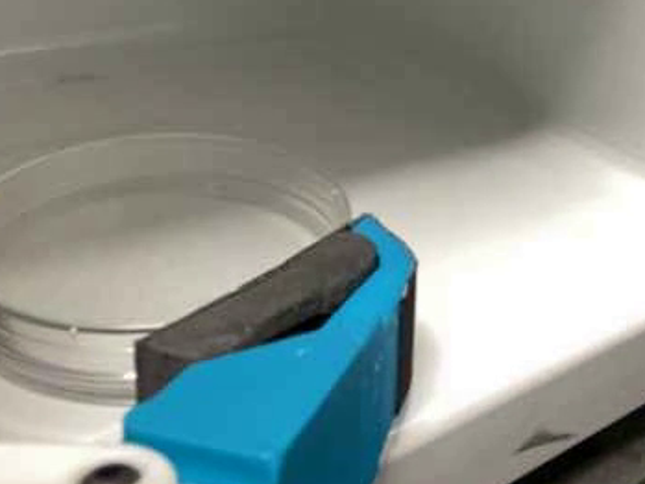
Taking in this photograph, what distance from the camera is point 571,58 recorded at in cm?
25.3

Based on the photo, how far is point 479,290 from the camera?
0.188m

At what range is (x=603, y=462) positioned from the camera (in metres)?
0.201

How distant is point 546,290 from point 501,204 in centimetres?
3.9

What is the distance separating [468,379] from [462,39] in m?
0.167

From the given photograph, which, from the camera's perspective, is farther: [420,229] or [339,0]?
[339,0]

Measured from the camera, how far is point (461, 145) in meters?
0.253

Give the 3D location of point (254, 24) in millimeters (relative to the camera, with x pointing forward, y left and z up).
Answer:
(351, 29, 92)

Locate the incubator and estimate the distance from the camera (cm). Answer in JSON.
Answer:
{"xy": [596, 239], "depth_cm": 20.8}

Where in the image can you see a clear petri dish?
(143, 239)

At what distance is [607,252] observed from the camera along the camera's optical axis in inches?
8.01

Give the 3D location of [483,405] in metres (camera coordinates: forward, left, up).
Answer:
(0.161, -0.031, -0.031)

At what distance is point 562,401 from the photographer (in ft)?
0.580

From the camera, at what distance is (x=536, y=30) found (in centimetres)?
26.3

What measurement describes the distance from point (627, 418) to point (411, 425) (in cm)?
8.5

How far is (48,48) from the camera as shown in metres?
0.311

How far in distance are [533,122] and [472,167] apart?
0.040 m
